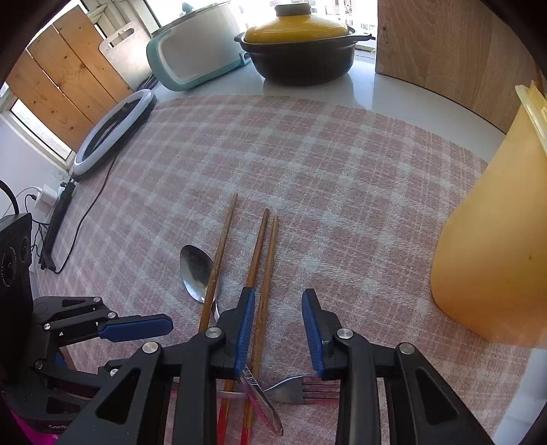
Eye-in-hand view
[request] Is it the case that the spot at (438, 132) is closer to the camera than the spot at (281, 365)?
[reply] no
[request] Next, the distance between the spot at (179, 342) and the spot at (438, 132). Give it in inches. Digits only.
[reply] 13.7
[request] Let me know the depth of the spot at (279, 276). Give it in inches. Digits only.
[reply] 6.0
[request] Please tell me the depth of the spot at (389, 183) as seen from the camera. Give it in inches. Digits only.
[reply] 6.2
[request] Say which is more distant from the camera: the spot at (394, 131) or the spot at (180, 92).
[reply] spot at (180, 92)
[request] Estimate how far the spot at (180, 92) lies from the spot at (279, 276) in the physical scene. Give it in inches. Digits only.
[reply] 15.7
[request] How far into the scene is the spot at (179, 342), counting from the camera, in inches? Digits only.
[reply] 5.9
[request] How far does the spot at (389, 183) sit from the spot at (394, 131), in inches? Digits only.
[reply] 2.9
